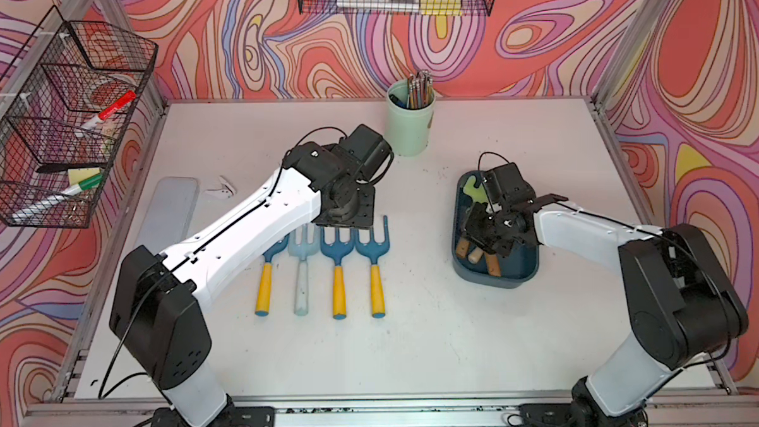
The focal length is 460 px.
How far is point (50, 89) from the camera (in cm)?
79.3
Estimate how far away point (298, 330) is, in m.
0.867
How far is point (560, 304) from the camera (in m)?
0.907
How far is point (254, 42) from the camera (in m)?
1.137
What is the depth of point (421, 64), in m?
1.191
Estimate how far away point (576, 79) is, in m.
1.229
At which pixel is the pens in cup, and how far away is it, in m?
(419, 84), 1.011 m
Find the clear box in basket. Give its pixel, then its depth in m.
(383, 0), 0.836 m
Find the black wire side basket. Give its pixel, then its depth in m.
(38, 153), 0.752 m
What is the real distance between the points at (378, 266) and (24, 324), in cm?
62.0
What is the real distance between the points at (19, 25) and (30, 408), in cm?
64.0
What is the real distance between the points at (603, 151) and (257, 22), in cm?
89.3
